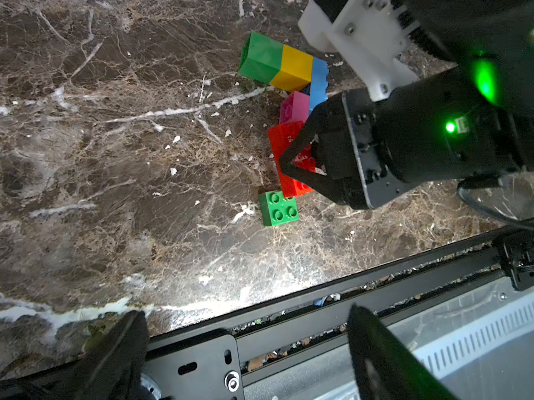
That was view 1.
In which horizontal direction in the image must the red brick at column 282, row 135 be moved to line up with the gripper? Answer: Left
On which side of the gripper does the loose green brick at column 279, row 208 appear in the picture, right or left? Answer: Right
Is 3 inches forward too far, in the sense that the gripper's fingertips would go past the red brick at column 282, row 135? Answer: No
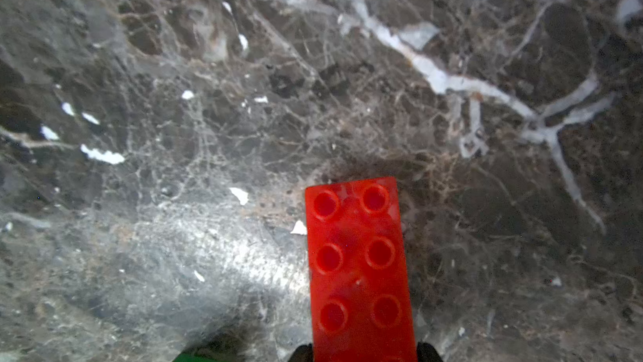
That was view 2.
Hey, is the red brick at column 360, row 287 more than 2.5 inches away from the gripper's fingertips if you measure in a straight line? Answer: No
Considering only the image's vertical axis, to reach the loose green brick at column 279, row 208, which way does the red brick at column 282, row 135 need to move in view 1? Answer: Down
